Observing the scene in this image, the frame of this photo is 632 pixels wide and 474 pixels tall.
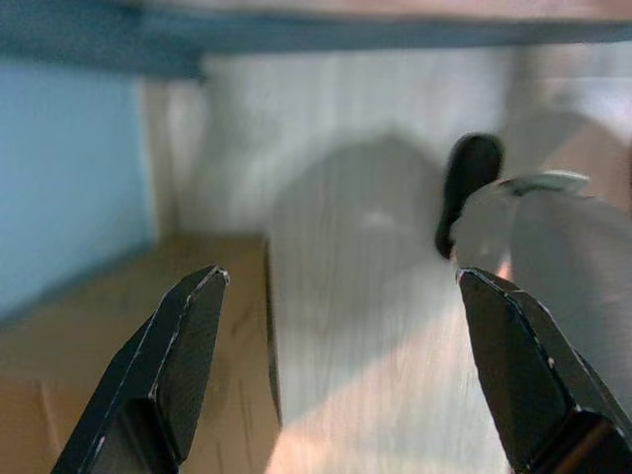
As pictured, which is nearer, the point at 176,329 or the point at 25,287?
the point at 176,329

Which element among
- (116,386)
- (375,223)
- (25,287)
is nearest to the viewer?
(116,386)

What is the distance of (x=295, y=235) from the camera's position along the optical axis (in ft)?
2.416

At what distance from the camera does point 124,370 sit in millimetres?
70

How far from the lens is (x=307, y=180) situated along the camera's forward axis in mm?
703

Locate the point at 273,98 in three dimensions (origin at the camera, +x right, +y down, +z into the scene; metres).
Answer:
(-0.080, -0.228, 0.674)

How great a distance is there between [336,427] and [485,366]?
32.33 inches

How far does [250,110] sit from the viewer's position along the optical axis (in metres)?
0.686

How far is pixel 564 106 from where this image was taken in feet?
1.947

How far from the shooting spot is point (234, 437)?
0.630 meters

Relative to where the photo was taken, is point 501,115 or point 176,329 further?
point 501,115

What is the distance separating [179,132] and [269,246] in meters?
0.261

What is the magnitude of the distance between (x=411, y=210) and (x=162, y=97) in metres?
0.479

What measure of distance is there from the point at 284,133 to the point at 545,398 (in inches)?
25.74

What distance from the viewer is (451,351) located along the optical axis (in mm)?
730

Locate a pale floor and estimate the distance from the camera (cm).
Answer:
(365,345), 76.4 cm

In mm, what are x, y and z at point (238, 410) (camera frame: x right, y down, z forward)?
(-129, 277, 631)

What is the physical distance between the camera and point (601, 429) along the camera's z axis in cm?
6.4
